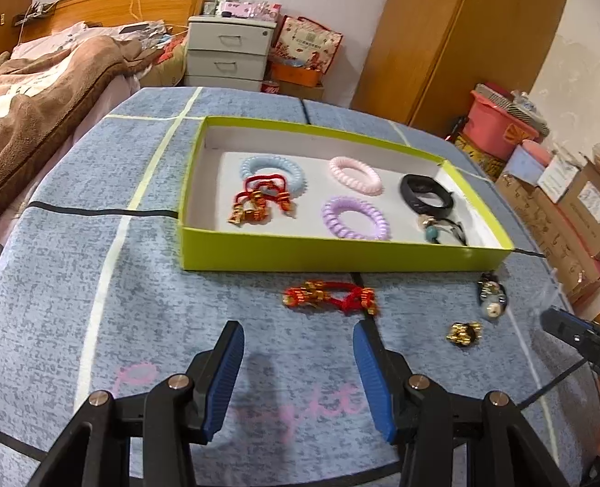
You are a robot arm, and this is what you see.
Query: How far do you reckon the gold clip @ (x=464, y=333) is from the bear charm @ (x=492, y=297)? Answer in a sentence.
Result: In the real scene, the gold clip @ (x=464, y=333) and the bear charm @ (x=492, y=297) are separated by 5.5 centimeters, point to point.
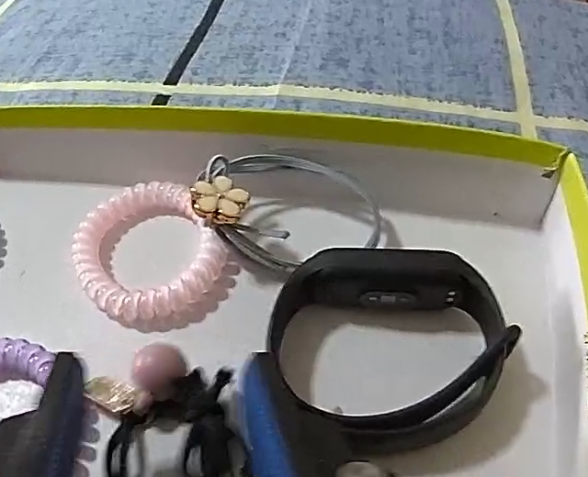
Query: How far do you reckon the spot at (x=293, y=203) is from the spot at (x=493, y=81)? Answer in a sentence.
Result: In the real scene, the spot at (x=293, y=203) and the spot at (x=493, y=81) are separated by 11.4 centimeters, point to point.
